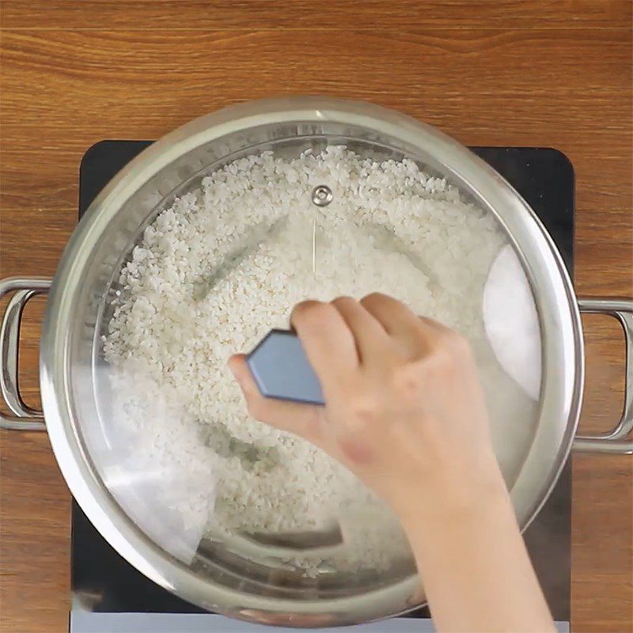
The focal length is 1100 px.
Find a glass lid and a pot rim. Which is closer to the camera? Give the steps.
Glass lid: at (252, 292), depth: about 63.3 cm
Pot rim: at (491, 199), depth: about 56.9 cm
Depths: 56.9 < 63.3
Closer: pot rim
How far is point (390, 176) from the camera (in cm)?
63.1
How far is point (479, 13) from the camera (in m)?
0.72
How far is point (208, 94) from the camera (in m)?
0.72
